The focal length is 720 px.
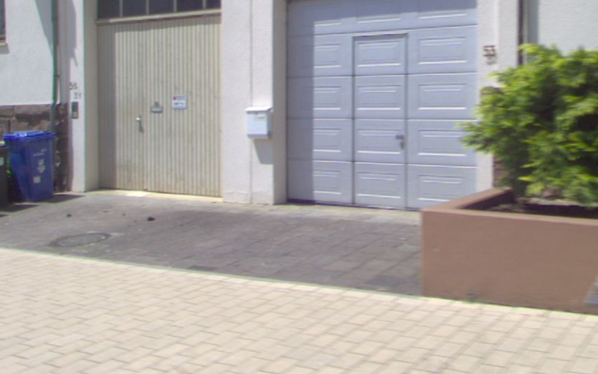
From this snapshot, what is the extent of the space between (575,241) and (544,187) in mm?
657

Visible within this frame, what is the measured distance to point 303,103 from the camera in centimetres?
997

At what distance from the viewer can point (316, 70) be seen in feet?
32.2

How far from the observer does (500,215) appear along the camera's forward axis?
529 cm

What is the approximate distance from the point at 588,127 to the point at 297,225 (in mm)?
3962

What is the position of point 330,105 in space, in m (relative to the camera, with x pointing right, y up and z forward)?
(0.43, 1.08, 9.71)

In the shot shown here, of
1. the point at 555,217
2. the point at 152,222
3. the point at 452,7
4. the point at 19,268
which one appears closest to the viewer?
the point at 555,217

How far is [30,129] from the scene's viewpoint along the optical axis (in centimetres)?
1195

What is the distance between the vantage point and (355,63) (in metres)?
9.45

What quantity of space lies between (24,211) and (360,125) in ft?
16.8

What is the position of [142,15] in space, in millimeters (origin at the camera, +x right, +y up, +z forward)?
(-2916, 3111, 13496)

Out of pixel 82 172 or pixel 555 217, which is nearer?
pixel 555 217

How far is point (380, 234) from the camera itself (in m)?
7.81

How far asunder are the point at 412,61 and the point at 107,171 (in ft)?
19.3

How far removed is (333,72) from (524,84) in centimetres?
432

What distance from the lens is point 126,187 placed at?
39.6 feet

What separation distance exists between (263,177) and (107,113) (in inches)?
142

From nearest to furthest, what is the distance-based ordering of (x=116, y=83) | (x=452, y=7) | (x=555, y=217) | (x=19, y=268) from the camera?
(x=555, y=217) → (x=19, y=268) → (x=452, y=7) → (x=116, y=83)

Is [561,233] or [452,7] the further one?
[452,7]

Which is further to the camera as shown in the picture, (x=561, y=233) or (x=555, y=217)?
(x=555, y=217)

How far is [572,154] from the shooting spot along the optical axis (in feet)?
17.9

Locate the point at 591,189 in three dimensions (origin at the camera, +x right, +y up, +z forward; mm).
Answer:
(2177, -22, 5203)

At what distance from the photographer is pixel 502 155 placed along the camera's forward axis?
5.89m
